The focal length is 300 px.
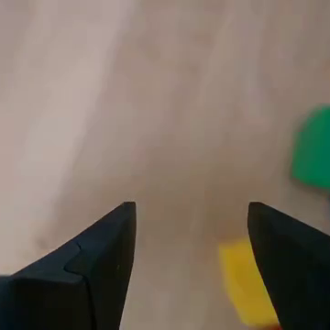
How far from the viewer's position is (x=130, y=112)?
156 mm

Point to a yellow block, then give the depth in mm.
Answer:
[245,283], 133 mm

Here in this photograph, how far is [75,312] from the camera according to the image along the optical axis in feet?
0.179

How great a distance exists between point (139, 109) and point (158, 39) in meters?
0.038

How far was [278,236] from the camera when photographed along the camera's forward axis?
0.081 metres

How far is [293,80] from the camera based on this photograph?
15.9cm

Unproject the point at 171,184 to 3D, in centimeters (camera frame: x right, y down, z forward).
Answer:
(0.4, 1.0, 15.7)

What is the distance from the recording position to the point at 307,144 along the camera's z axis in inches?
5.86

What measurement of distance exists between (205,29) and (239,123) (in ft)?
0.174

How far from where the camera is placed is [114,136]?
0.512 ft

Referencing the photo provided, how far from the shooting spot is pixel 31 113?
0.154 meters

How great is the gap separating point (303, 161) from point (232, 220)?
0.047m

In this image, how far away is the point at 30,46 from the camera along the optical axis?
15.4 centimetres

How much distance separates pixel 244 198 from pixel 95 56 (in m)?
0.109

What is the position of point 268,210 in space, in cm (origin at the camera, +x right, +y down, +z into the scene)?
(3.4, 1.5, 9.6)
